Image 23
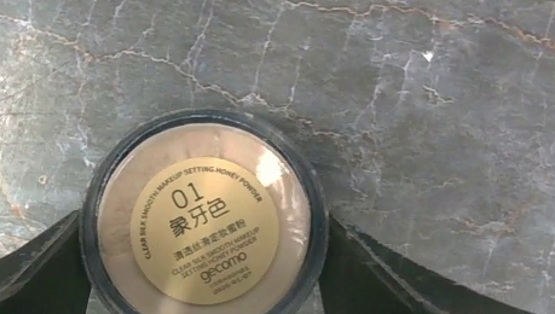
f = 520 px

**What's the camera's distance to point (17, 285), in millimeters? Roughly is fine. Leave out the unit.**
85

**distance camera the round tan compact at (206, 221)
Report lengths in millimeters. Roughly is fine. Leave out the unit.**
118

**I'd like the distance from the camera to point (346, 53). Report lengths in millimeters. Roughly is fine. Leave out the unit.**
159

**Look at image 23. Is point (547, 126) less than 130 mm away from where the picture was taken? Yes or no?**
no

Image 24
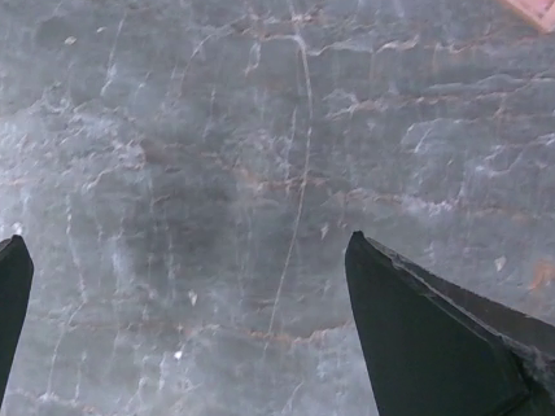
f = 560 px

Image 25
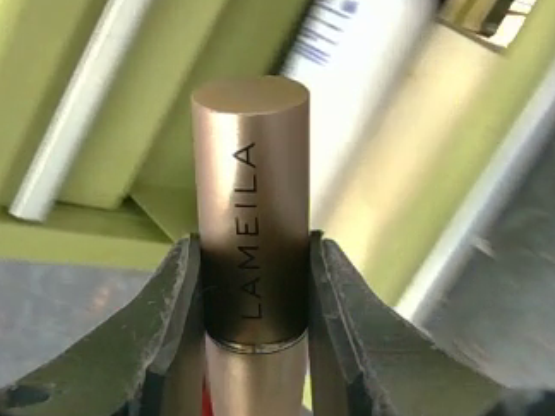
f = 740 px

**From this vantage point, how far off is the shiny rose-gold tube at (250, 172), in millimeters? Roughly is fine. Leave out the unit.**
124

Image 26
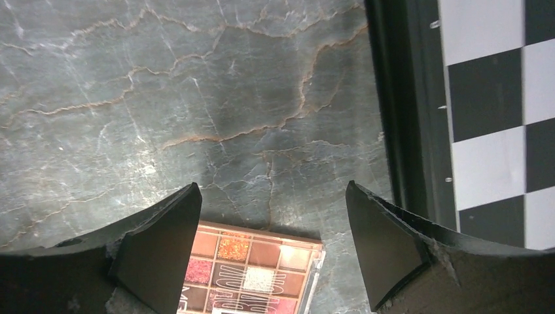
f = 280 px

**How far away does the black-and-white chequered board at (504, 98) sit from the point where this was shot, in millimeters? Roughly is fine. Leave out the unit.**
128

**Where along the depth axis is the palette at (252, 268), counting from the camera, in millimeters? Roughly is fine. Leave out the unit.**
175

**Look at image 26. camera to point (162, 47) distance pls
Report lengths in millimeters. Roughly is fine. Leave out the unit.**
145

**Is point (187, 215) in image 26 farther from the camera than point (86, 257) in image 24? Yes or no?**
no

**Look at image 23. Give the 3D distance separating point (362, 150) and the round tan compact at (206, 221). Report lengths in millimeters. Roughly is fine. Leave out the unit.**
63

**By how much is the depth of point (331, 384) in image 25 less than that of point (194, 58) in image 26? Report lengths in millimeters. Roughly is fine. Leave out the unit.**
39

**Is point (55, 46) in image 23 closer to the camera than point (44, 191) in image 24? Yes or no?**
yes

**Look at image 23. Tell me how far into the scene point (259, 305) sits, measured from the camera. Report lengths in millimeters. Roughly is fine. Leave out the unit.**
122

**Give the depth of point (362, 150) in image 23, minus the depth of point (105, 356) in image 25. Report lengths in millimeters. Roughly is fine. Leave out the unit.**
75

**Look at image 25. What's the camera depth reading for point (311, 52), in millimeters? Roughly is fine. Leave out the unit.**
279

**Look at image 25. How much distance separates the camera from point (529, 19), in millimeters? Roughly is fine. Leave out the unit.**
214

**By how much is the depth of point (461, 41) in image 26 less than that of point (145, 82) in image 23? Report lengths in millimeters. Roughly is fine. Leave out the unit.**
29

